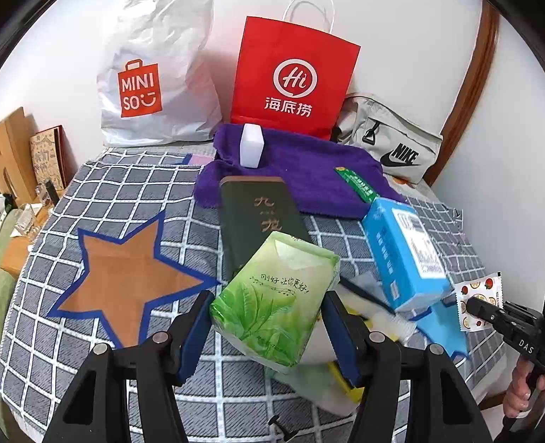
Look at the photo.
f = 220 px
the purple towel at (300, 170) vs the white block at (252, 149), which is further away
the purple towel
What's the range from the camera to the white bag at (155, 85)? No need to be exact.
10 inches
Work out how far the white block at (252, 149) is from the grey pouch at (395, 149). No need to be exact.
14 inches
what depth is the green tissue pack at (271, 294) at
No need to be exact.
4 inches
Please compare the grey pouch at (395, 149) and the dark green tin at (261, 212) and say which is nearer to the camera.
the dark green tin
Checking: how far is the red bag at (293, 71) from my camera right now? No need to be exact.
14 inches
